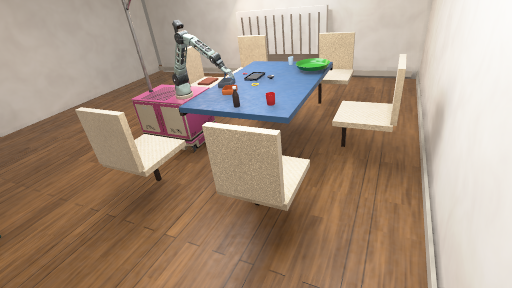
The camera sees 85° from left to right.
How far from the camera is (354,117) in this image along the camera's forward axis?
243.9 centimetres

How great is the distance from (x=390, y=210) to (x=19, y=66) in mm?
5449

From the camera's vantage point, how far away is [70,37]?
16.148 feet

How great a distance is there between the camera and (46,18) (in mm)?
4552

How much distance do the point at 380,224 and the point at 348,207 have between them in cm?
26.2

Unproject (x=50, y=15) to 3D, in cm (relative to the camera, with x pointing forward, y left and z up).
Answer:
(459.8, 339.8, 212.5)

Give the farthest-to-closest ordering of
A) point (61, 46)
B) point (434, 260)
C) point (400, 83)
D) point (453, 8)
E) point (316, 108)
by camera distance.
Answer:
point (61, 46) → point (316, 108) → point (453, 8) → point (400, 83) → point (434, 260)

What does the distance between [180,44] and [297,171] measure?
166.2 cm

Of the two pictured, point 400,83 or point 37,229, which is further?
point 37,229

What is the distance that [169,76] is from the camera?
630.8 centimetres

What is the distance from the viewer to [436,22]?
3.15 meters

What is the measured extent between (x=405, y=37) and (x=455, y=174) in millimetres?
3604

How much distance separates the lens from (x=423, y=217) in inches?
80.00

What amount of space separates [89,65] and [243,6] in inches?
122.95

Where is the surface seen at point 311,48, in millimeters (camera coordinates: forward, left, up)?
(4805, -959, 1650)

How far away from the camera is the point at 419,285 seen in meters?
1.60

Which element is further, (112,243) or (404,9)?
(404,9)

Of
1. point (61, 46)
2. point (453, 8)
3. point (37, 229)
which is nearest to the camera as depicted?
point (453, 8)

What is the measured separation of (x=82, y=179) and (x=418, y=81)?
4530mm

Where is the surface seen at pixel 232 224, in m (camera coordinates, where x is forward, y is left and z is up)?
(2.169, 0.183, -0.628)

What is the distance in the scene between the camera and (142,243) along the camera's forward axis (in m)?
2.10

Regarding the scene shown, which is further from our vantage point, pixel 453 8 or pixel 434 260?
pixel 453 8

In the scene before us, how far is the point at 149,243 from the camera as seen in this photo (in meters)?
2.09
